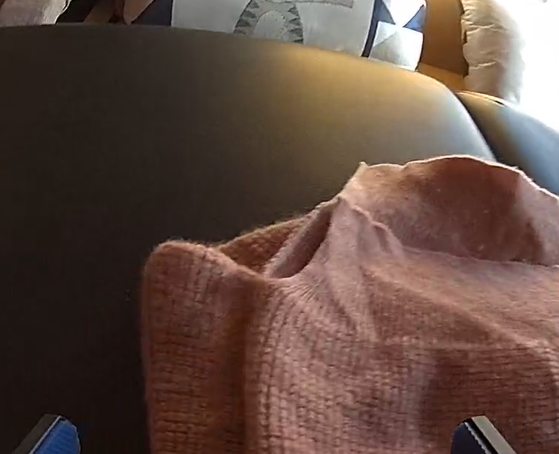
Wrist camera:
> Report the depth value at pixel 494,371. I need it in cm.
14.5
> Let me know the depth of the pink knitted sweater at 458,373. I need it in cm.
14.6
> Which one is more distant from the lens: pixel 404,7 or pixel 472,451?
pixel 404,7
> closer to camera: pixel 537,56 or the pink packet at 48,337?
pink packet not found
